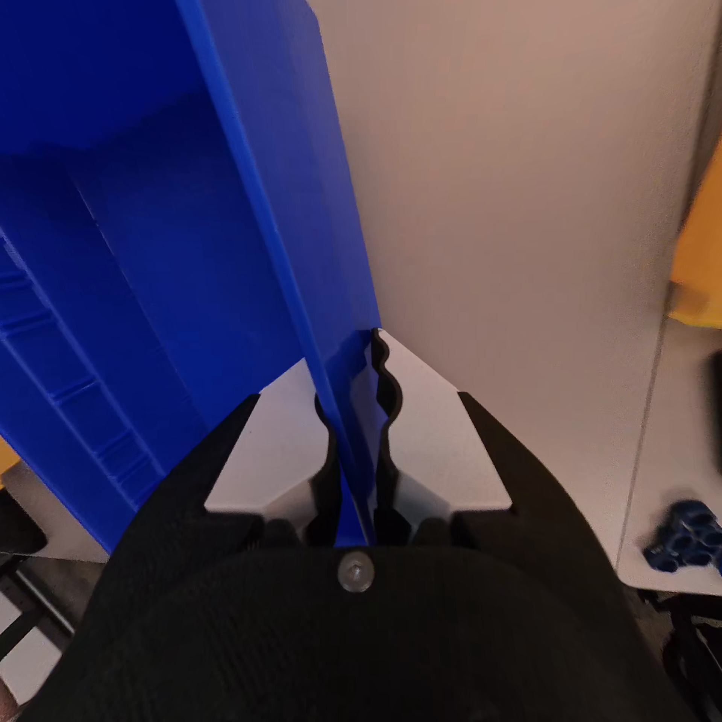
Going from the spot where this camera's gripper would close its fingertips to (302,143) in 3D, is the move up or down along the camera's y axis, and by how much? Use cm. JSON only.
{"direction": "up", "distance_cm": 5.5}

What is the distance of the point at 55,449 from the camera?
0.594 ft

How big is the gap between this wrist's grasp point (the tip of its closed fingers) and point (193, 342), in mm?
142

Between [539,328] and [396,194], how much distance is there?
0.129 metres

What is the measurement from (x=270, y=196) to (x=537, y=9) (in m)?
0.183

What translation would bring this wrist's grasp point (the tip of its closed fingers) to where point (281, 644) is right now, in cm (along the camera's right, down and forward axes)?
(-1.0, 5.3, -11.1)

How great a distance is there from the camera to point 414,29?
156 millimetres

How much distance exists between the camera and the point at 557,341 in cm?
20.6

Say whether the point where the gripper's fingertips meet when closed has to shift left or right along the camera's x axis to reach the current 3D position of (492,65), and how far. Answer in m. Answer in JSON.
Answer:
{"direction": "right", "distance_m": 0.069}

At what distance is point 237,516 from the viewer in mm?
62

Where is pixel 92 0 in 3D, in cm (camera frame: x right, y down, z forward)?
(-9.6, -12.9, 10.8)

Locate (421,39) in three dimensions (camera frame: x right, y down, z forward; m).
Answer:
(0.031, -0.167, 0.157)

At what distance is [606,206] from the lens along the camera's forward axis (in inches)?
6.73

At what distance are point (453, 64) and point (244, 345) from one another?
20.2 cm

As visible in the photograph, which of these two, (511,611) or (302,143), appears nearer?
(511,611)

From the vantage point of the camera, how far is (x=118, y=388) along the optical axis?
0.212 m

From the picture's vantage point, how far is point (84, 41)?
0.122 metres

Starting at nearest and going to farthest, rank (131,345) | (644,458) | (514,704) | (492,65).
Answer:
(514,704) < (492,65) < (131,345) < (644,458)

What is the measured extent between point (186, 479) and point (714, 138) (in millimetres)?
303

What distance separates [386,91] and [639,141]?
5.35 inches

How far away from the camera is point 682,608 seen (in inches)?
29.00

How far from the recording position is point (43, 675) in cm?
200.1

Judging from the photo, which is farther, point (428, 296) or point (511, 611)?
point (428, 296)

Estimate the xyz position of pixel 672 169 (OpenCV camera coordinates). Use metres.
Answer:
(0.164, -0.101, 0.159)

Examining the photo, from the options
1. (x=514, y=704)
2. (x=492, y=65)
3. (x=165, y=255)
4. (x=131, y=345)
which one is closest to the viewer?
(x=514, y=704)

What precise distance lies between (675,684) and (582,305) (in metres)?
1.174

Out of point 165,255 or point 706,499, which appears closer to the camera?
point 165,255
